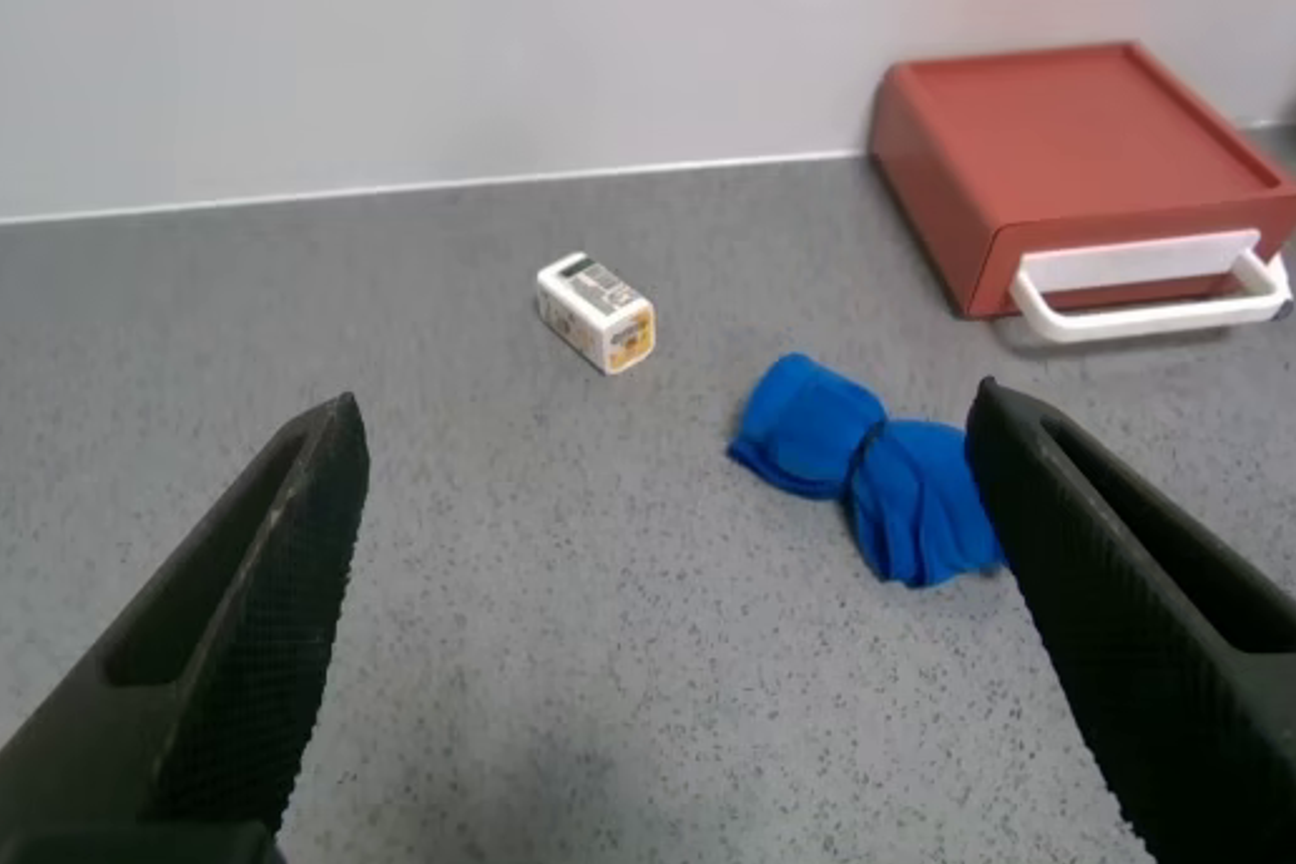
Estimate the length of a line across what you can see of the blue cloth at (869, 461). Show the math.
Real size ≈ 15.4 cm
Endpoints: (764, 375), (993, 564)
Apparent size = sqrt((993 - 764)^2 + (564 - 375)^2) = 297 px
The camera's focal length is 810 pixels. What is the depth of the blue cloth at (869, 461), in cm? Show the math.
Depth = focal length * real size / apparent size = 810 * 15.4 / 297 = 42.0 cm
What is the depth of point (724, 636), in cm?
41.0
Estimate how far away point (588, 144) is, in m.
0.672
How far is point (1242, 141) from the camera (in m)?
0.527
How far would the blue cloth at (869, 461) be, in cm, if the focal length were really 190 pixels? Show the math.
Depth = focal length * real size / apparent size = 190 * 15.4 / 297 = 9.9 cm
